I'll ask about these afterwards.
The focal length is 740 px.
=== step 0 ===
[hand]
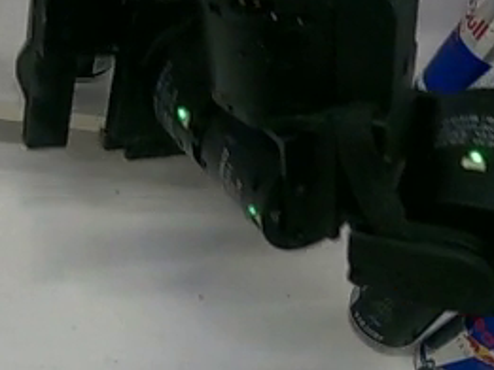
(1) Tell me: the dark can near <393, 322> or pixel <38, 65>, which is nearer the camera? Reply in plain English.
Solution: Going with pixel <38, 65>.
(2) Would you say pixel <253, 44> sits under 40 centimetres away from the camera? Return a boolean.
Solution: True
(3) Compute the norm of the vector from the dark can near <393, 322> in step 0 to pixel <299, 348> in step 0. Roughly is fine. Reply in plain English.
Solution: 6 centimetres
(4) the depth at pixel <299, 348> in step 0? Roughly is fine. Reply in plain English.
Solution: 49 centimetres from the camera.
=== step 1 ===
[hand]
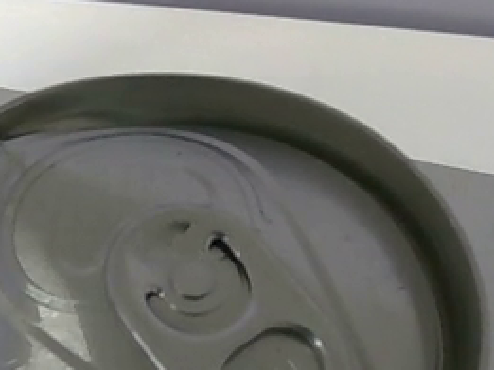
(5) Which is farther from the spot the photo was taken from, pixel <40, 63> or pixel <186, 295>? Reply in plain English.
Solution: That's pixel <40, 63>.
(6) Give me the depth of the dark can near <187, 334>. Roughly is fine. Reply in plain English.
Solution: Estimated at 9 centimetres.
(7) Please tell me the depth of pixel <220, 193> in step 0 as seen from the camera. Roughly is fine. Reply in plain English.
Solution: The depth is 55 centimetres.
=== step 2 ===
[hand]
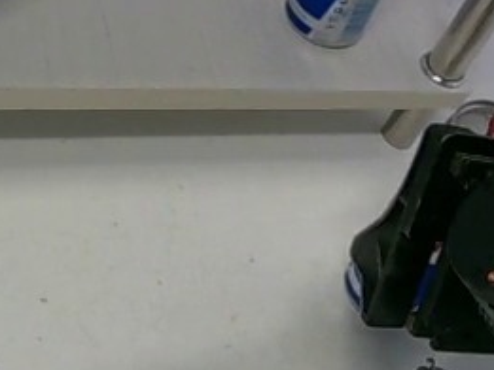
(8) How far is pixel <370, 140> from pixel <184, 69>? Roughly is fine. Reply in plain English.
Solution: Roughly 16 centimetres.
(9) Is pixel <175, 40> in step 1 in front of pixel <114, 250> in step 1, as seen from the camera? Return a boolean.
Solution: False
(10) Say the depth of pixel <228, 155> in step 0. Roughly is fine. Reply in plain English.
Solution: That's 29 centimetres.
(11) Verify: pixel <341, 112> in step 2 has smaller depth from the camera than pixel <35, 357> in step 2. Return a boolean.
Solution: False
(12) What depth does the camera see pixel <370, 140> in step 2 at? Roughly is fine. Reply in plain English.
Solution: That's 53 centimetres.
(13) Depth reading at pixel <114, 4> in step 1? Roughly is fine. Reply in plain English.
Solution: 38 centimetres.
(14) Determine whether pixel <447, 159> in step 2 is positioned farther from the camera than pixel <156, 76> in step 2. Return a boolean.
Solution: False
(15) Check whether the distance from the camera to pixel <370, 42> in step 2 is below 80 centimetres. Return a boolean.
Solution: True
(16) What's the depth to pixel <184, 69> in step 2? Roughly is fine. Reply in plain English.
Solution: I'd say 43 centimetres.
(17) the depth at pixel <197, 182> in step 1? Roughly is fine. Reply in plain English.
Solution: The camera is 10 centimetres from pixel <197, 182> in step 1.
